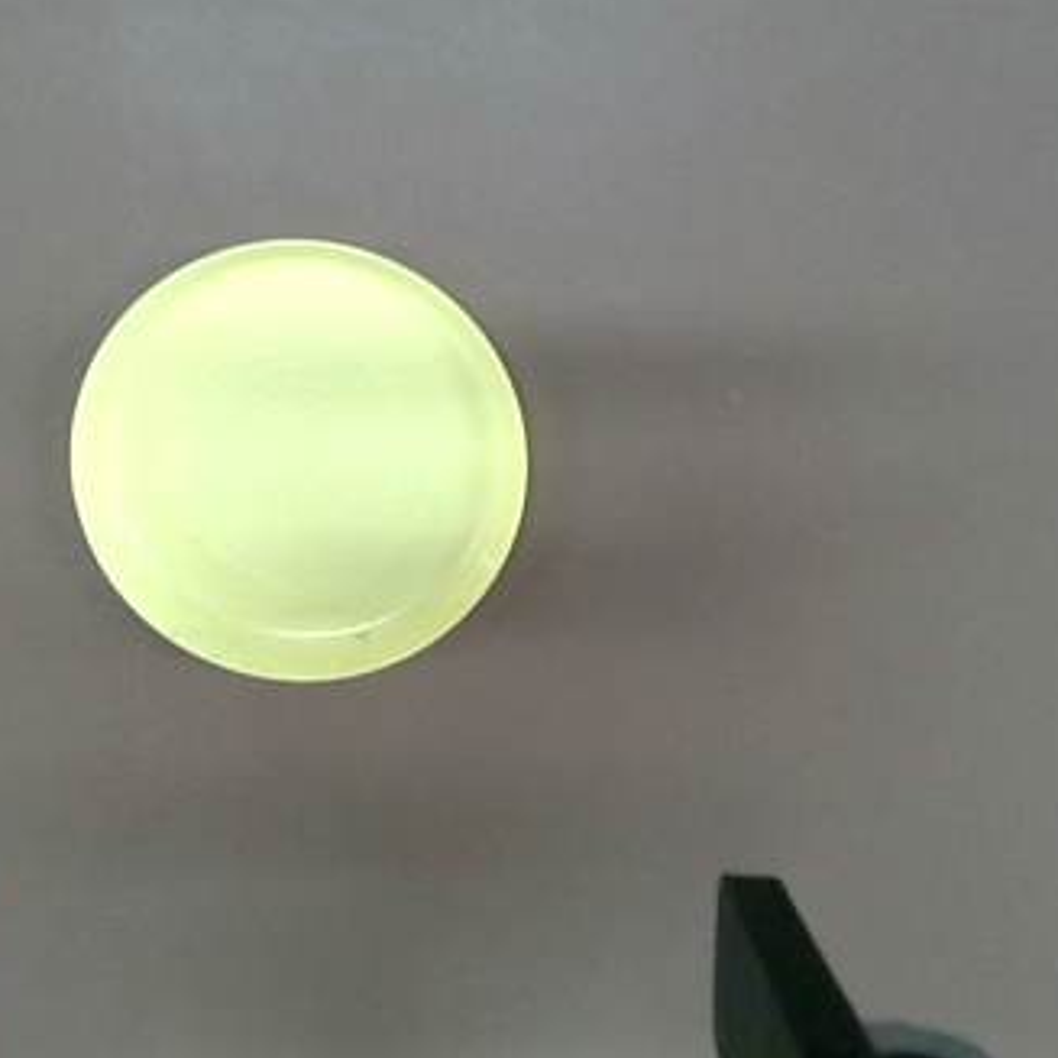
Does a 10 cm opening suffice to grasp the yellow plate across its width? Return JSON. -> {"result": false}
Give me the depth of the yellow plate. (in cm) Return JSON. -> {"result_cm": 52.3}
